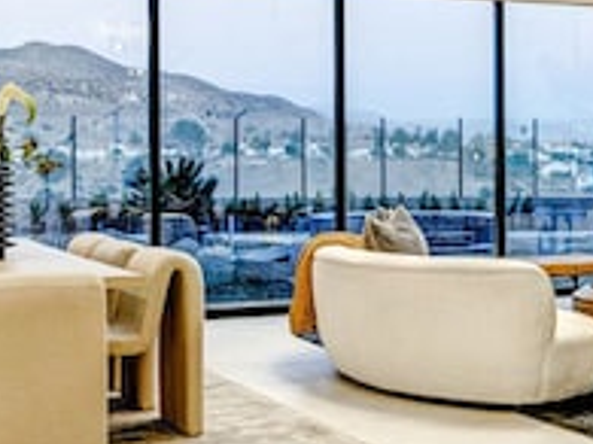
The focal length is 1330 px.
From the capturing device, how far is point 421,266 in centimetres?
601

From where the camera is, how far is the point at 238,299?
10019mm

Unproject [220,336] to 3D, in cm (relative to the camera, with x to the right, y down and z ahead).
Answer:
(-47, 73, 889)

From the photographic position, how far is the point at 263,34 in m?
10.0

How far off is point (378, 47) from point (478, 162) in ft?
4.11

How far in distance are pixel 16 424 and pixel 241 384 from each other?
2.50 metres

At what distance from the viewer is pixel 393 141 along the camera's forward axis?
33.8 feet

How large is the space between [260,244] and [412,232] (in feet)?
8.74

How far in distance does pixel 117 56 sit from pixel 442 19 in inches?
98.5

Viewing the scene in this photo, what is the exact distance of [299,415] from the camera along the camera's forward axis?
603cm

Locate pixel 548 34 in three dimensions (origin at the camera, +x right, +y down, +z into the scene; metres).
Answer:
(2.05, -1.54, 10.74)

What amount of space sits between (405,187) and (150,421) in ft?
15.5

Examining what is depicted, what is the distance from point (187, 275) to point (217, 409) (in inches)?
31.0

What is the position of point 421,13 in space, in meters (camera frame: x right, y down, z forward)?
(0.96, -1.63, 10.38)

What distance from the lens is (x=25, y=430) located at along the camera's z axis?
455cm

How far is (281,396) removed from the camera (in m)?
6.57

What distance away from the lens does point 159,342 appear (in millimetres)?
6044

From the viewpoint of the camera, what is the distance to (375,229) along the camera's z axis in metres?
7.35

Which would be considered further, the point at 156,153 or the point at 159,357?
the point at 156,153
